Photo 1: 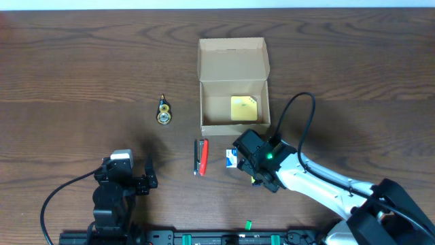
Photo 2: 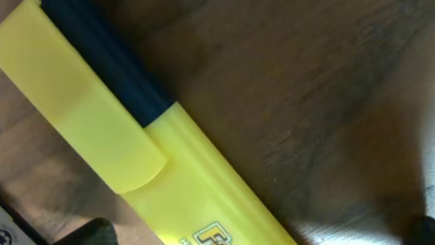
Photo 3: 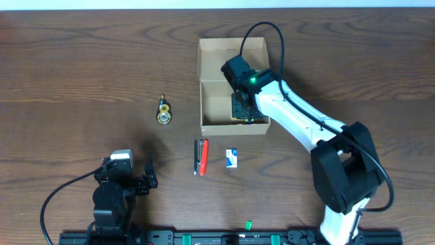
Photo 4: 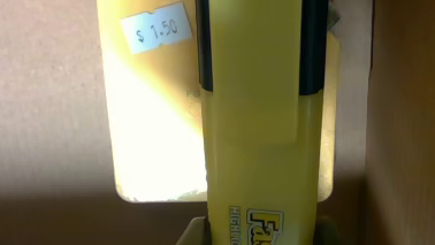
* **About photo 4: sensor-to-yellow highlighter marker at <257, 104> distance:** 6.7 cm
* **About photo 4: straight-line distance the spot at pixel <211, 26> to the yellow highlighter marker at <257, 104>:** 1.6 cm
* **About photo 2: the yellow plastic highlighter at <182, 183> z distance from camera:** 8.4 cm
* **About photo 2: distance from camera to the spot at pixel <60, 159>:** 10.5 cm
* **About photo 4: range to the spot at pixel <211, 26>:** 6.4 cm
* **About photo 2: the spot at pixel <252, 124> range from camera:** 8.9 cm
